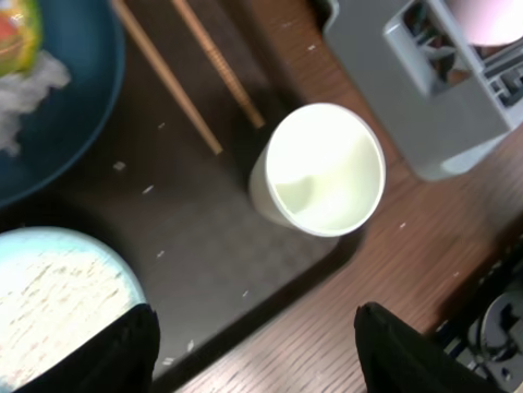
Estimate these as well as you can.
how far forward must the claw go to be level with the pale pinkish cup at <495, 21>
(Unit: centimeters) 21.3cm.
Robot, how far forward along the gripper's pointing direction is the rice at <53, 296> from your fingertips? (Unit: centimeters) 10.6cm.
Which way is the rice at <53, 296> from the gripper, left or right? Left.
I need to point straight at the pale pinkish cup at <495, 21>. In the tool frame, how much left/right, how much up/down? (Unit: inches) Right 6.9in, up 2.9in.
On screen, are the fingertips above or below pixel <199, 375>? Above.
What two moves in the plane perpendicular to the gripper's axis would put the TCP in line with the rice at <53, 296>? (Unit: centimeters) Left 13.0cm, down 8.7cm.
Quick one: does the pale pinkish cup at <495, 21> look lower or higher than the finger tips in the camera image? Higher.
